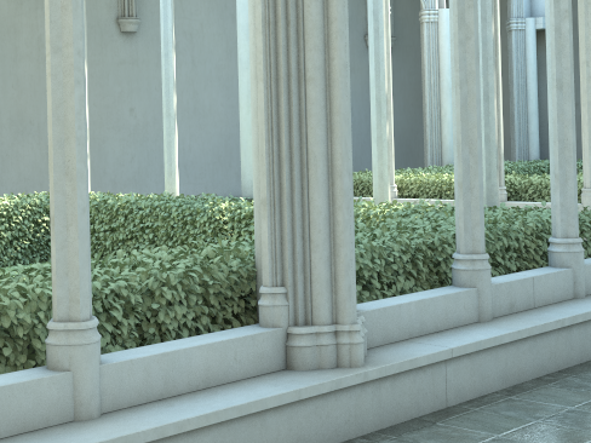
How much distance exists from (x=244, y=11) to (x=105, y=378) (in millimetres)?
7873

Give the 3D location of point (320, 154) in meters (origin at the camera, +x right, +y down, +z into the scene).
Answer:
(0.13, -0.37, 5.92)

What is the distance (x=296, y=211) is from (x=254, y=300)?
692mm

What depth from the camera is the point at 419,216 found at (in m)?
9.90

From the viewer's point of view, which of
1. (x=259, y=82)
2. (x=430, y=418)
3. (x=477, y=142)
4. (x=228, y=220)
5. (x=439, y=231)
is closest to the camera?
(x=259, y=82)

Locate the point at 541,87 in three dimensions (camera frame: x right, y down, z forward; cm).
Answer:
(553, -304, 2485)

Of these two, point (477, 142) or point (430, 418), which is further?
point (477, 142)

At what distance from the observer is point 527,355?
7250 millimetres

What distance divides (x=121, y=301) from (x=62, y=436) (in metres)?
1.07

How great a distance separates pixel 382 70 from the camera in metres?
11.4

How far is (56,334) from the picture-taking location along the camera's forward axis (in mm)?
4873

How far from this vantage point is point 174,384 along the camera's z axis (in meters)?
5.35

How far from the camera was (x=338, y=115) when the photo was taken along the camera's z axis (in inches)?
232

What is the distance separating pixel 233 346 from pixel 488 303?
93.3 inches

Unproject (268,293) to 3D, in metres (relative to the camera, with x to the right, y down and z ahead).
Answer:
(-0.15, 0.39, 5.92)

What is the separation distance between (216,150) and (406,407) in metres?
17.2

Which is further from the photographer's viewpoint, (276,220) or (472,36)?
(472,36)

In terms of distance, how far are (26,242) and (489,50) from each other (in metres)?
6.29

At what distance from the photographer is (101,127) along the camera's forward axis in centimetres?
2078

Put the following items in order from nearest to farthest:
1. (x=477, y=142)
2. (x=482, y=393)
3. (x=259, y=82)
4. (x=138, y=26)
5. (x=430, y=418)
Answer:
(x=259, y=82), (x=430, y=418), (x=482, y=393), (x=477, y=142), (x=138, y=26)

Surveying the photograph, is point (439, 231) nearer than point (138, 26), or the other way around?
point (439, 231)

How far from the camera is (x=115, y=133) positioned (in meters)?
21.1

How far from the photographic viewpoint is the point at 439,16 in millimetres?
21632
